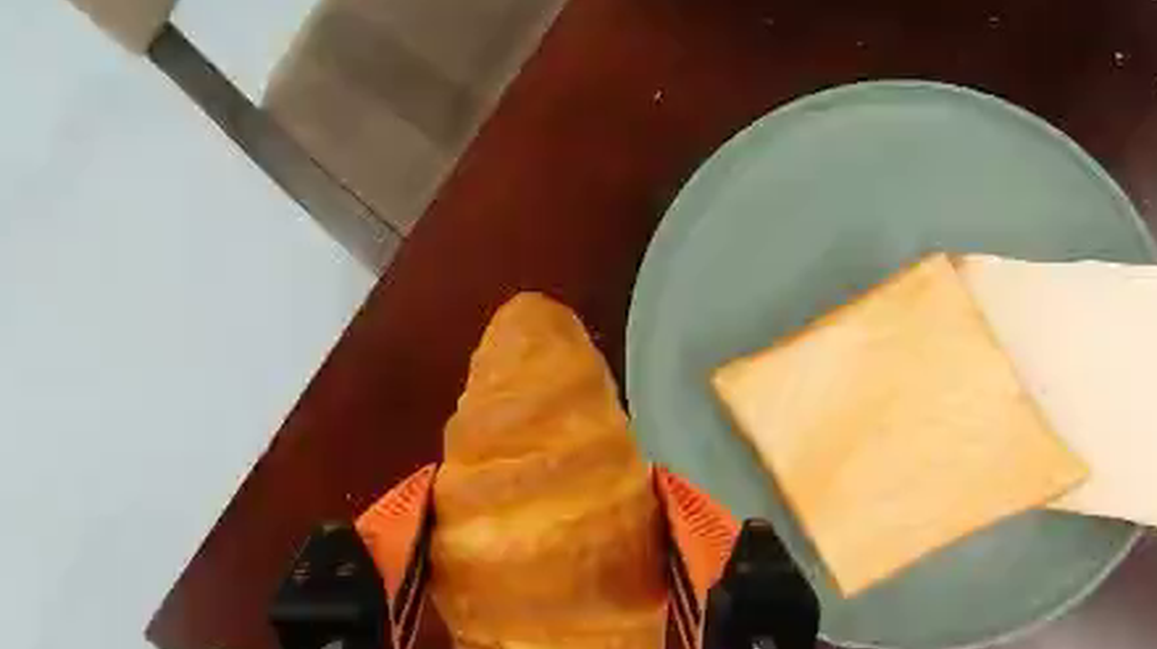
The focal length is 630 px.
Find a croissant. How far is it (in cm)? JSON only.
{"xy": [548, 537], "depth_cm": 15.2}
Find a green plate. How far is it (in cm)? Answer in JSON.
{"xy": [863, 177], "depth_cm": 29.4}
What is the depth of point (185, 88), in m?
0.465
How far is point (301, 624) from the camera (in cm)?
12.0
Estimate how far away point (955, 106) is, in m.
0.287
